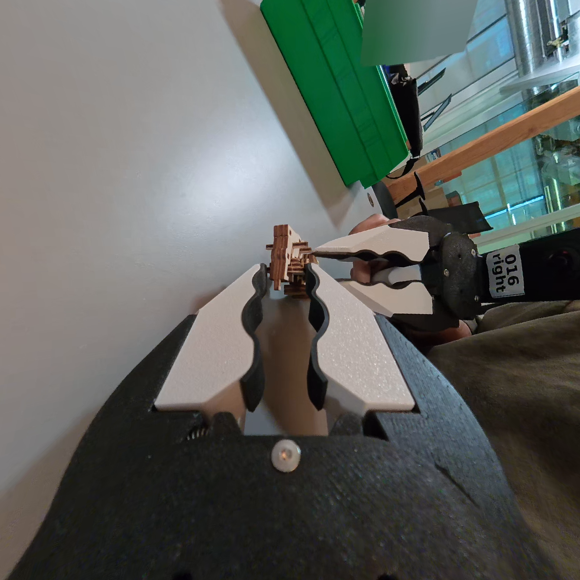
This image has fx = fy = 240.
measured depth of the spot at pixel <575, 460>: 16.7 centimeters.
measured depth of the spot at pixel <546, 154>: 416.6 centimeters.
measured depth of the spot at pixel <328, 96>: 35.3 centimeters.
